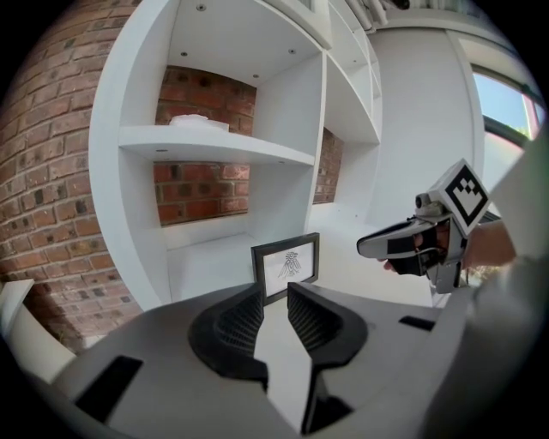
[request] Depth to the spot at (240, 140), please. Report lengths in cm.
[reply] Somewhere near 12.4 cm.
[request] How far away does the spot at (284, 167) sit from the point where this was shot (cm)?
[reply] It's about 27.0 cm away.
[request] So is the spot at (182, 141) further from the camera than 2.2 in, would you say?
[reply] Yes
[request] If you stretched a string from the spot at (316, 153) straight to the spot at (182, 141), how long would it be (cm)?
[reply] Around 20.1 cm.
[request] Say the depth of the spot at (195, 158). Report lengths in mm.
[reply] Estimated at 218 mm.
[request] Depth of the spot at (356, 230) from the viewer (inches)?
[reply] 24.7 in or so.
